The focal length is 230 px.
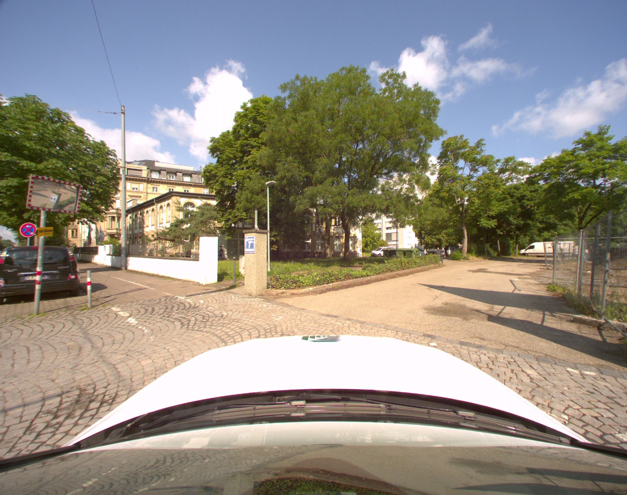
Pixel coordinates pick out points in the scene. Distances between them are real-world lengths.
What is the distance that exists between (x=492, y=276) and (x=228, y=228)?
23000 mm

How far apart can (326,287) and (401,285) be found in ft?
9.97

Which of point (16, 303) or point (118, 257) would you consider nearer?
point (16, 303)

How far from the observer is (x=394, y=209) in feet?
46.4

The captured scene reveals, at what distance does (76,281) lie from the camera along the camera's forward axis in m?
7.37

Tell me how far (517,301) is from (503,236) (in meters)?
38.0

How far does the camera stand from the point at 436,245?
4220 centimetres

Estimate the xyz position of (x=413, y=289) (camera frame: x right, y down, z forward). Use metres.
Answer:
(3.35, 1.50, 8.24)

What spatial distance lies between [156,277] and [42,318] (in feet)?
19.3

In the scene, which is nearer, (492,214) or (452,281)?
(452,281)

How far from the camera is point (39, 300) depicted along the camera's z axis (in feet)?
21.6

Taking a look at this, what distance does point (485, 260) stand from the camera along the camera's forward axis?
1110 inches

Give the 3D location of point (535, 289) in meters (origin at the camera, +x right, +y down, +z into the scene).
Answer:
(8.13, 1.59, 8.77)

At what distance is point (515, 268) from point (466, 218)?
9.86m

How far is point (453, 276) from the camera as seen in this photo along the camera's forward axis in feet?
41.0

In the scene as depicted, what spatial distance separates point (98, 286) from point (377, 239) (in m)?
48.1

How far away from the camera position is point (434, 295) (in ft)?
23.6

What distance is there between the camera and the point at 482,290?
821 cm

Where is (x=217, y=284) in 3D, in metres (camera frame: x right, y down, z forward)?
(-3.81, 1.42, 8.90)

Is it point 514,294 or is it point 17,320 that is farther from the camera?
point 514,294

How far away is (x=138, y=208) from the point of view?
36.2 m

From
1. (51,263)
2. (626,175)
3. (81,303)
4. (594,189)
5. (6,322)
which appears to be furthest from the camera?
(594,189)

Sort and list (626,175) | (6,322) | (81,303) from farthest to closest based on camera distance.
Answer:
1. (626,175)
2. (81,303)
3. (6,322)
